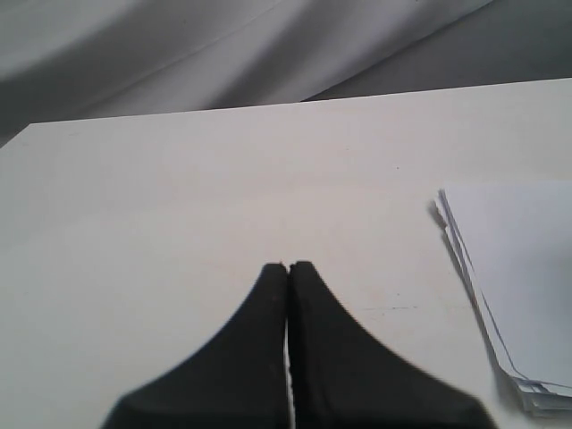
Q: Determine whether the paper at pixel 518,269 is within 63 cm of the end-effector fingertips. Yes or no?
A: yes
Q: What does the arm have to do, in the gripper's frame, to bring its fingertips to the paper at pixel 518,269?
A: 17.6 cm to the right; 10.0 cm down; 19.5 cm forward
